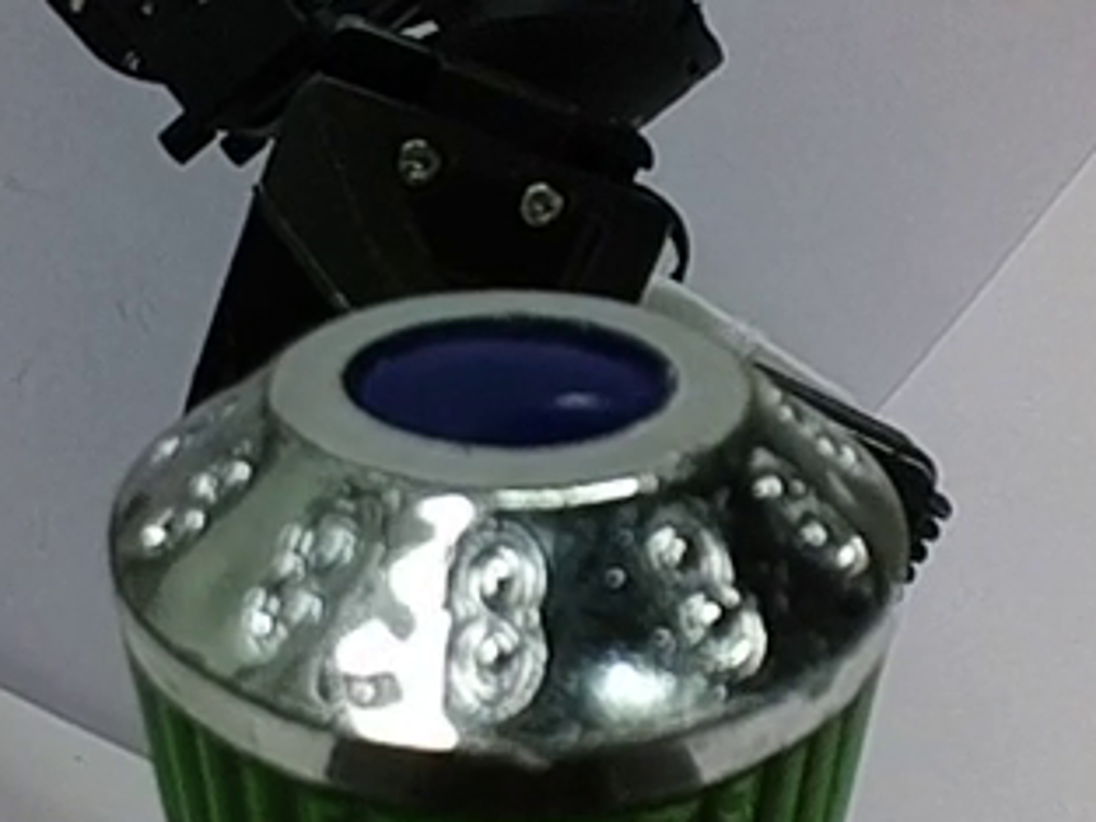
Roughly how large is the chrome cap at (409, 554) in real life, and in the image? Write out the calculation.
True size ≈ 4.3 cm
Opposite edges: (113, 554), (908, 554)
Apparent size = 908 - 113 = 795 px
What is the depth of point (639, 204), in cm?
19.7
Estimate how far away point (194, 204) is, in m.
0.636
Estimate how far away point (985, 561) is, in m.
0.691
